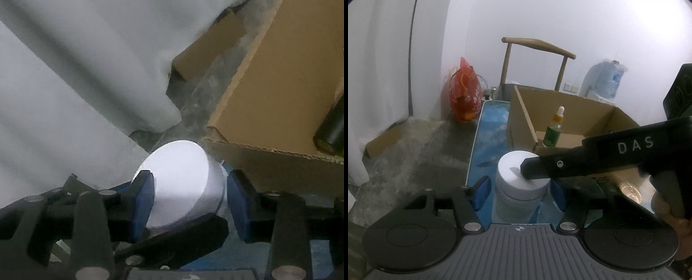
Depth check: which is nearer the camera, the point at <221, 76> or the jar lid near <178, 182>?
The closer one is the jar lid near <178, 182>.
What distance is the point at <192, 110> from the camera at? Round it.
About 114 cm.
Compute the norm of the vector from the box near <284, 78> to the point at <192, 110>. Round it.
The distance is about 94 cm.
